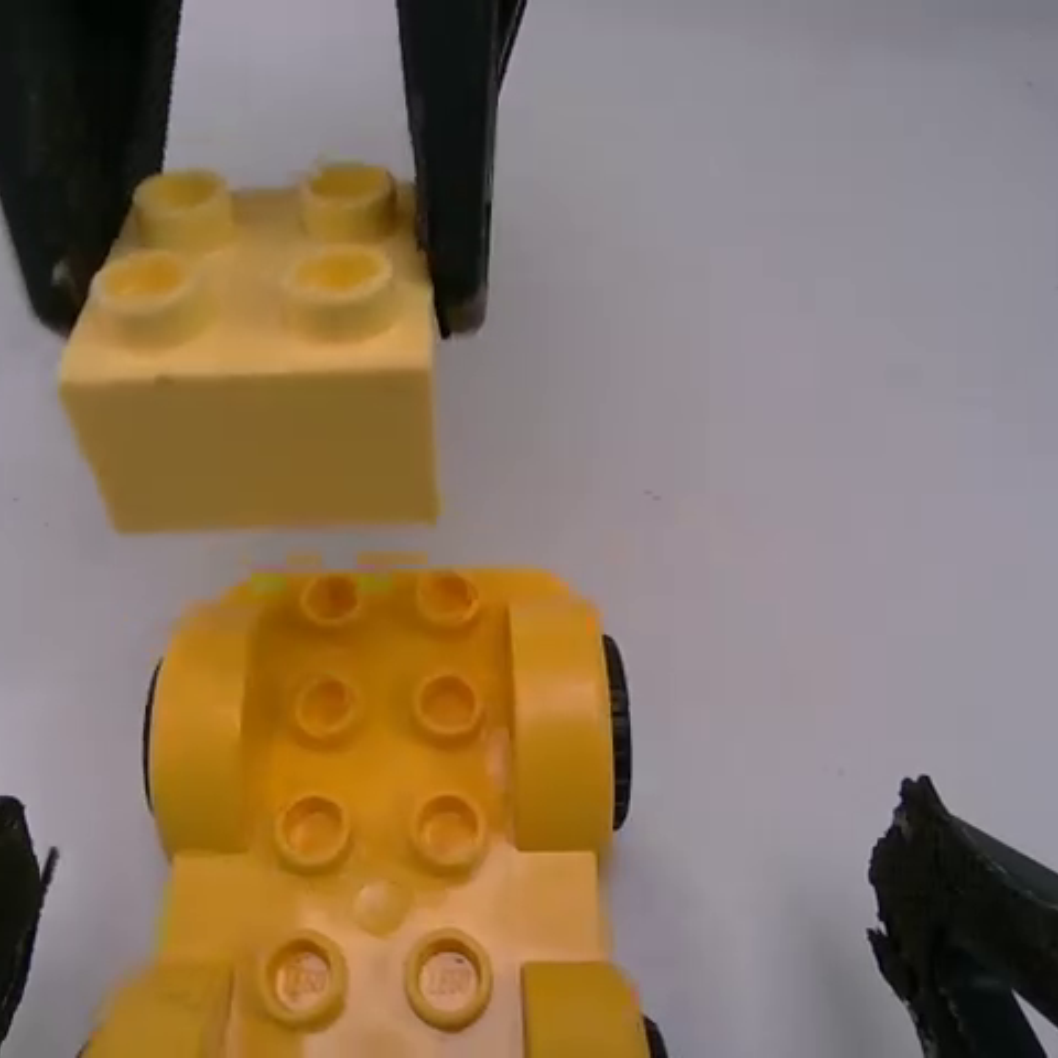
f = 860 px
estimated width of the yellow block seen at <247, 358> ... 3.1 cm
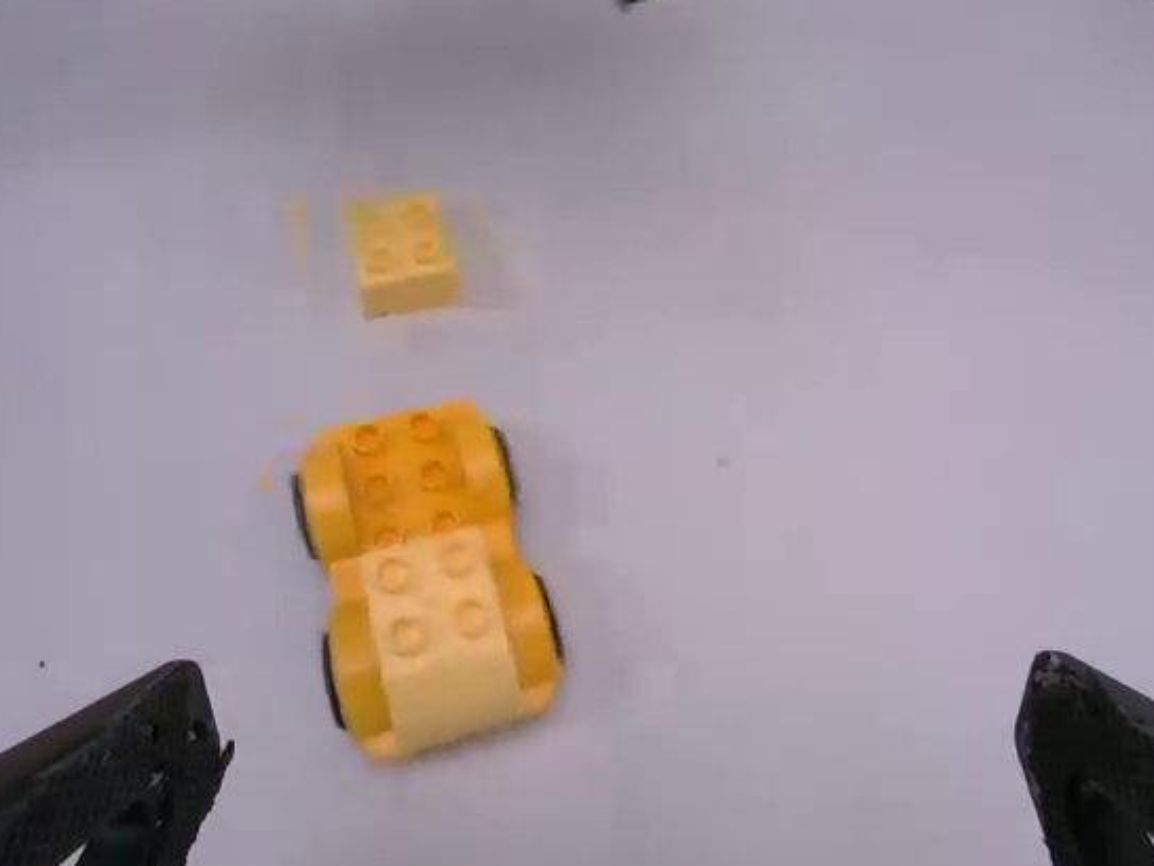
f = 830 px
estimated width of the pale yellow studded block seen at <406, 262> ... 3.0 cm
